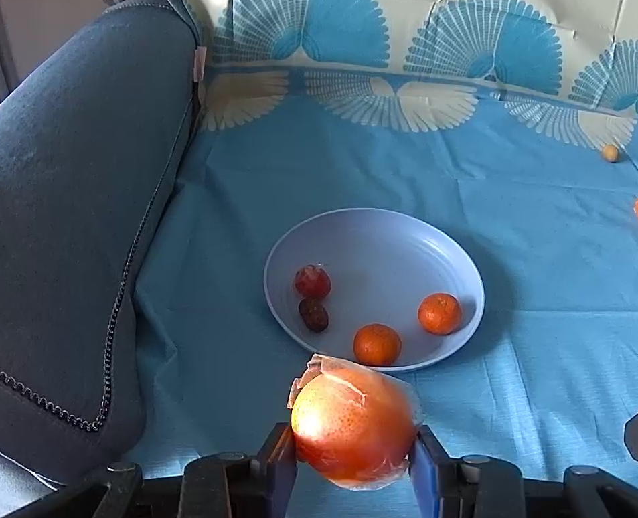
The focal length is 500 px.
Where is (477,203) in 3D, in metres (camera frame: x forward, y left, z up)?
(0.570, -0.187, 0.068)

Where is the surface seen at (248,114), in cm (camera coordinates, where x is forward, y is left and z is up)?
(71.0, 10.5, 21.3)

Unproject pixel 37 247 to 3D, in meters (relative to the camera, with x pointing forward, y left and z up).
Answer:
(0.309, 0.196, 0.013)

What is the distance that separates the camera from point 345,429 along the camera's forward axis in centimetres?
12.8

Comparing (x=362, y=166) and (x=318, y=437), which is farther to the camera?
(x=362, y=166)

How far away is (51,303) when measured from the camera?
0.985 ft

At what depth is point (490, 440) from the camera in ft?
1.15

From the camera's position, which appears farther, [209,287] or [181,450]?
[209,287]

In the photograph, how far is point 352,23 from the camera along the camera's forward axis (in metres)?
0.70

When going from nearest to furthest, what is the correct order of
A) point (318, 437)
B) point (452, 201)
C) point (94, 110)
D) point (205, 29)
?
point (318, 437) < point (94, 110) < point (452, 201) < point (205, 29)

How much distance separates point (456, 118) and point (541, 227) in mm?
246

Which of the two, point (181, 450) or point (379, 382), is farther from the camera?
point (181, 450)

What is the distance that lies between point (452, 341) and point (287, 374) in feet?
0.46

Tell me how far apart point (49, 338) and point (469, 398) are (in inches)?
12.55

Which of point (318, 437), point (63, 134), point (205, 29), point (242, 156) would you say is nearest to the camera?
point (318, 437)

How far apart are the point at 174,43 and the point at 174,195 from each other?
23.5cm

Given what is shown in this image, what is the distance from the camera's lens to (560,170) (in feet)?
2.06

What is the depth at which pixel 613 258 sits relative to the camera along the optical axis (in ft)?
1.67

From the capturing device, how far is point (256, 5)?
0.67m

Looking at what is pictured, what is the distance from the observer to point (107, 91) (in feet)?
1.54

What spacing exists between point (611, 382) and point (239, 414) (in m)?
0.33

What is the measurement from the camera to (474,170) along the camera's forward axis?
0.62 m

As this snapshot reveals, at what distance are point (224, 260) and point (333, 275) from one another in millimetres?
107
